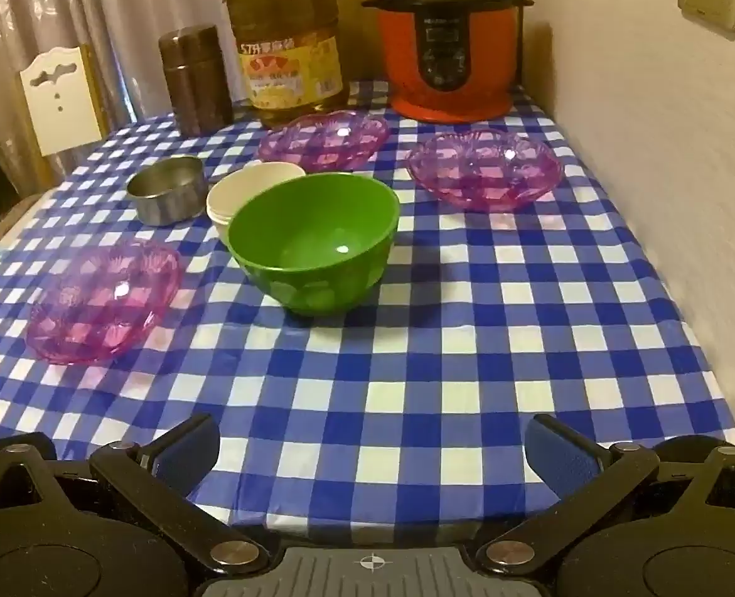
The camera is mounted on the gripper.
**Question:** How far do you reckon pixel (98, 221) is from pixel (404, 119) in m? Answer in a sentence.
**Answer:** The real-world distance between pixel (98, 221) and pixel (404, 119) is approximately 0.498 metres.

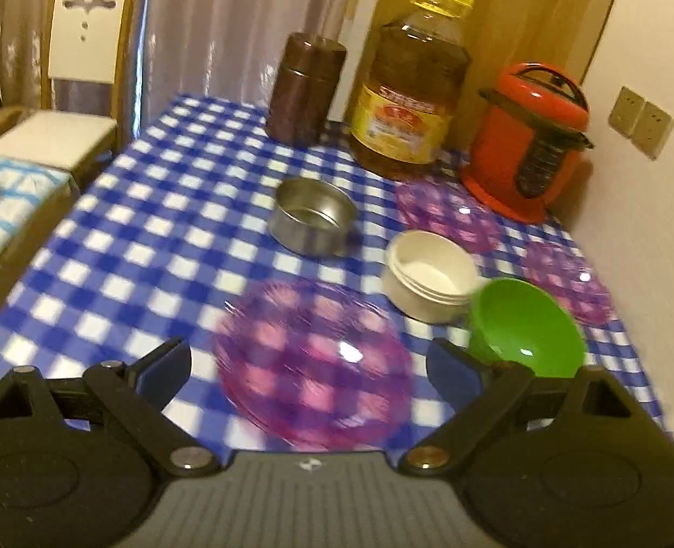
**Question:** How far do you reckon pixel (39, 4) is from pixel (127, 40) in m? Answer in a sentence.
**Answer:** The real-world distance between pixel (39, 4) and pixel (127, 40) is approximately 0.761 metres.

